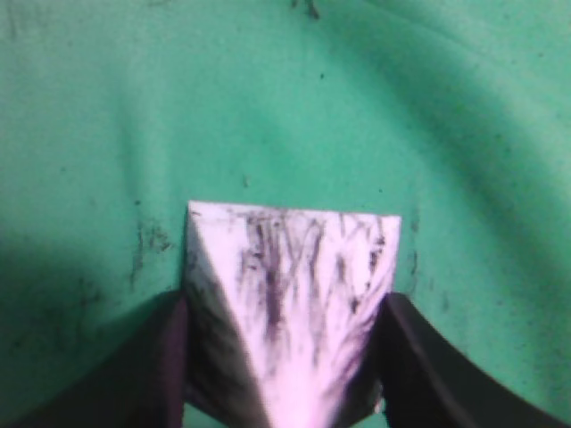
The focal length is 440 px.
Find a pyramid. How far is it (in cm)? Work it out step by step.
Position in the image: (286, 285)
Endpoints: (190, 312), (374, 325)
Size in the image = √((374 - 190)² + (325 - 312)²) = 184 px
Physical size ≈ 4.6 cm
Distance = focal length · physical size / size in the image = 440 · 4.6 / 184 = 11.0 cm
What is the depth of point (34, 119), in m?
0.12
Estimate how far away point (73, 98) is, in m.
0.12
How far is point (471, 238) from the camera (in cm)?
12.2
